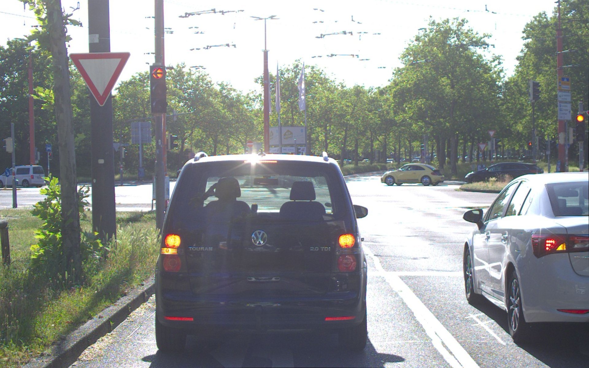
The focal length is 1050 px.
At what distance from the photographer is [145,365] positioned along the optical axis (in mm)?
8200

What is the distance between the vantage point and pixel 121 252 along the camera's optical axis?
13.6m

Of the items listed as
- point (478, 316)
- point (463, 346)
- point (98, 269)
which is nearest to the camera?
point (463, 346)

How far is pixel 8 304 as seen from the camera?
9.36 metres

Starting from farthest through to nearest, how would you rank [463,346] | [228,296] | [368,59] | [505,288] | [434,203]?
[434,203]
[368,59]
[505,288]
[463,346]
[228,296]

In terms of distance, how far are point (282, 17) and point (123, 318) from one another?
70.7 metres

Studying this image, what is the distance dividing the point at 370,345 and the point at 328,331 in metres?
0.63

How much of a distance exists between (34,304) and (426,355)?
3.72 m

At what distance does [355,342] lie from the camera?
8.44m

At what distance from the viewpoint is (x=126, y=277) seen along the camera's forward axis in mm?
12694

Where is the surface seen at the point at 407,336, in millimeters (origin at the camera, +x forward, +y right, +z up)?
(9459, 1038, -1396)

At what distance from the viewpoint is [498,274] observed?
10.2m

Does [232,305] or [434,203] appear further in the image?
[434,203]

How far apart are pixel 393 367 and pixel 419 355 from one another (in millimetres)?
606

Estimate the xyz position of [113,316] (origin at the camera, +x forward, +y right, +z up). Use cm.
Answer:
(986, -168, -127)

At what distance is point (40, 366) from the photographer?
7421mm

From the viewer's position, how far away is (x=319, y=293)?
7964 mm

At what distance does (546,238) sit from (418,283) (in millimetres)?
5428

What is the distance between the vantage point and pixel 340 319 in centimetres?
796

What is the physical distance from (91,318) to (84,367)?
168cm

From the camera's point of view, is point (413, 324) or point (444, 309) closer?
point (413, 324)

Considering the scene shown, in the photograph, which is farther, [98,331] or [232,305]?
[98,331]

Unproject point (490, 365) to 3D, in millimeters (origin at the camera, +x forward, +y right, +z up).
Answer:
(8141, 1538, -1426)
